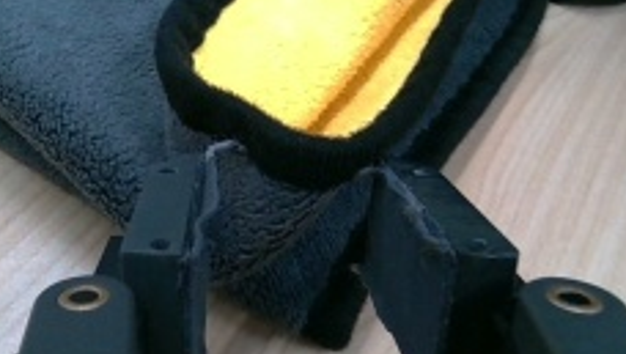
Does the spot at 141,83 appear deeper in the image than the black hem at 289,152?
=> yes
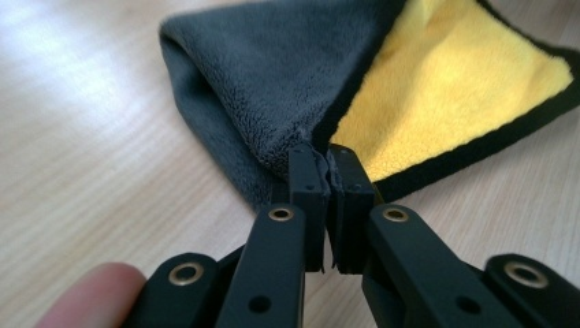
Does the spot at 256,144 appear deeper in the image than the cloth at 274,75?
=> no
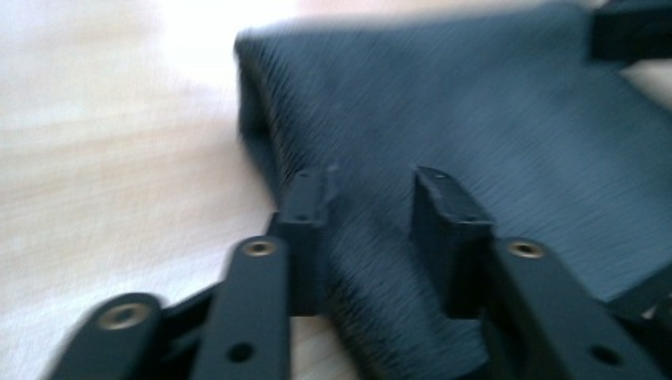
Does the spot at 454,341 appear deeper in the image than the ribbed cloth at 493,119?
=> no
